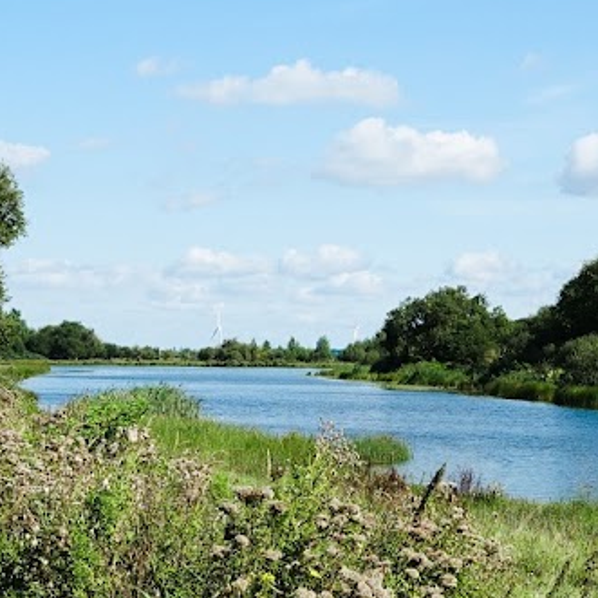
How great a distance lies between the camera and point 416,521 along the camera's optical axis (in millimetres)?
5311

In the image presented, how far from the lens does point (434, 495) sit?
6989mm

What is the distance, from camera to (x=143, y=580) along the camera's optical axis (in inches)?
167

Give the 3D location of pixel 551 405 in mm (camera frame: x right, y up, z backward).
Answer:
(12344, -5233, -56336)

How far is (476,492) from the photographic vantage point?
1806 cm

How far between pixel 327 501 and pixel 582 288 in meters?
75.7

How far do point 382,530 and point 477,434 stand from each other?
32352mm

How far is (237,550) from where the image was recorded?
4.07 m

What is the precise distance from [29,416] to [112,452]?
2665 millimetres

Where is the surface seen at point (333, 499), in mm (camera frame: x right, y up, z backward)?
(141, -827, -4739)

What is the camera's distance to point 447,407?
5330 cm

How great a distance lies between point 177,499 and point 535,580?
4.45m

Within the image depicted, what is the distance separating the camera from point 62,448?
5762mm

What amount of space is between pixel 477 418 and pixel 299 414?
739 cm

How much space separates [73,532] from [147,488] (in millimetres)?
1173

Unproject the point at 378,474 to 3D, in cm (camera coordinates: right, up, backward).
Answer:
(93, -206, -1349)

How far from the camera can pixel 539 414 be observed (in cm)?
4837

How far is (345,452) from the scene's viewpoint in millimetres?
8006
